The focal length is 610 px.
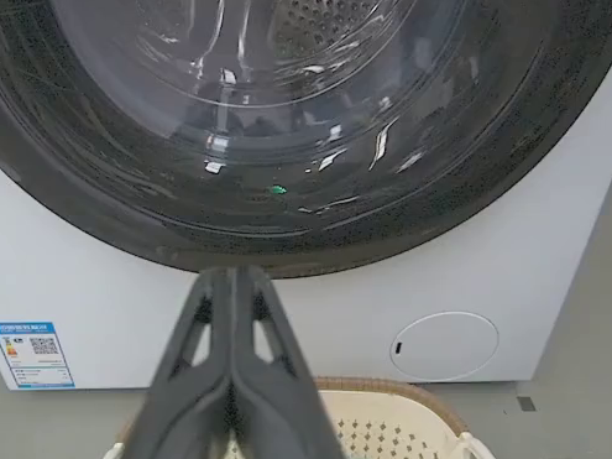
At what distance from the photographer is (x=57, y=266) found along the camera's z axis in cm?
56.2

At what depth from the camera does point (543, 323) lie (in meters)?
0.648

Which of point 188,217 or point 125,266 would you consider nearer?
point 188,217

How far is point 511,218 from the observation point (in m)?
0.561

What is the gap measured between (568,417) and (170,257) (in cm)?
49.3

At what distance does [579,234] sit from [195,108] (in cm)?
36.6

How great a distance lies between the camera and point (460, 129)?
1.492 ft

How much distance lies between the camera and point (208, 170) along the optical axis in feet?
1.646

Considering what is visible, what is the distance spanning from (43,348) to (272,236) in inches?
12.29

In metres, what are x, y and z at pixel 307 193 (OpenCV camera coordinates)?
(-0.001, -0.028, 0.487)

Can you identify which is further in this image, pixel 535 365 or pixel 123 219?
pixel 535 365

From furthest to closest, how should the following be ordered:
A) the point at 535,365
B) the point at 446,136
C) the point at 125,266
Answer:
the point at 535,365 → the point at 125,266 → the point at 446,136

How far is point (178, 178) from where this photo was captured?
489 mm

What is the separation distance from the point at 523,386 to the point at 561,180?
1.001 feet

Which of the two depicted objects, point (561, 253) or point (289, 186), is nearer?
point (289, 186)

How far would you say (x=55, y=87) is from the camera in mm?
446

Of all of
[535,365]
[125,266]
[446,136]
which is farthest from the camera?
[535,365]

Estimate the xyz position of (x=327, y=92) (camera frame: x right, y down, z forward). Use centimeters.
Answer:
(1.5, -11.4, 51.3)

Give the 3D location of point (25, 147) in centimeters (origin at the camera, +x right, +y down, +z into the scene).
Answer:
(-21.9, -6.3, 45.2)

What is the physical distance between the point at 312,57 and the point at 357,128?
68 mm

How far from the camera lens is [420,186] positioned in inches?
18.72

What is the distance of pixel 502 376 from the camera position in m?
0.700

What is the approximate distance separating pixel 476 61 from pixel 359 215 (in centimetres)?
14.1
